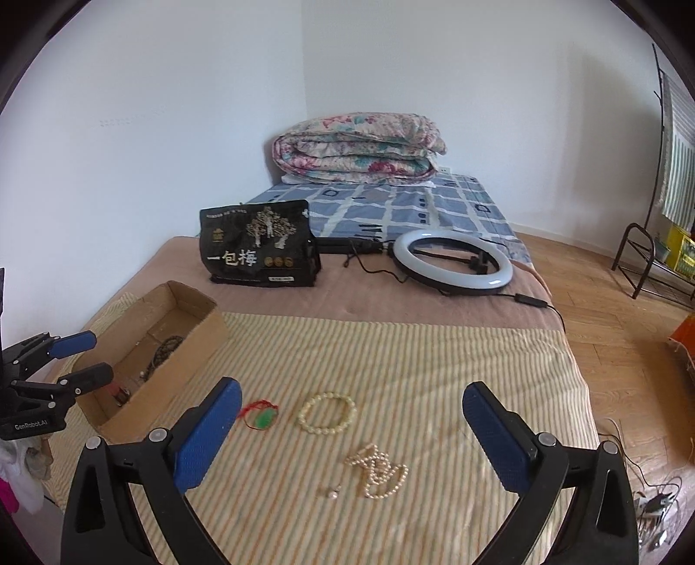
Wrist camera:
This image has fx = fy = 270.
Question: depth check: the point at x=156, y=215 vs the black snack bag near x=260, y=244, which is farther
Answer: The point at x=156, y=215.

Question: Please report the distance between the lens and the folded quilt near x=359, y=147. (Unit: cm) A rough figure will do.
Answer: 99 centimeters.

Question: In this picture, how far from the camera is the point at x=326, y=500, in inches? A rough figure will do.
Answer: 8 inches.

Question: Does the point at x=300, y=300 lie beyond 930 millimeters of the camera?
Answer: No.

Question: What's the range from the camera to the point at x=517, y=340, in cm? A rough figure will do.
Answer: 34 centimeters.

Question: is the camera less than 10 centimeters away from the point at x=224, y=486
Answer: No.

